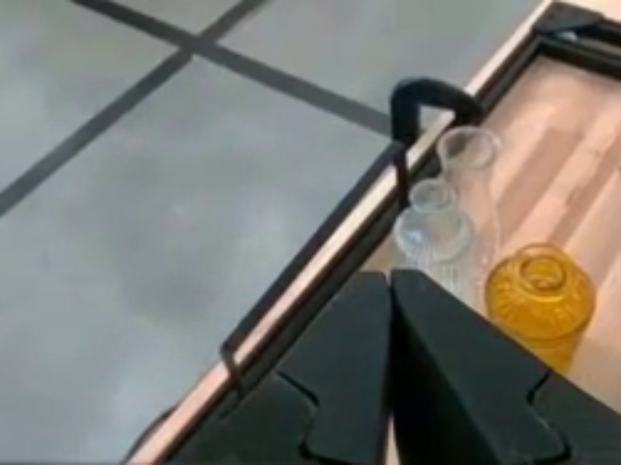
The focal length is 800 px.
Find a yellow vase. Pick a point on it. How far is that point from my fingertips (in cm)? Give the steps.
Where the fingertips would meet: pixel (395, 310), depth ~ 11.0 cm
Yellow vase: pixel (540, 285), depth ~ 52.4 cm
Forward = object depth - fingertip depth = 52.4 - 11.0 = 41.4 cm
Right of the fingertips ~ 13.3 cm
Down from the fingertips ~ 5.7 cm
Total distance = sqrt(forward**2 + right**2 + down**2) = sqrt(41.4**2 + 13.3**2 + 5.7**2) = 43.9 cm
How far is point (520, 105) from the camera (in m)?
0.86
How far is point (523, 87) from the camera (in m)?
0.88
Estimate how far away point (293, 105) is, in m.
2.23
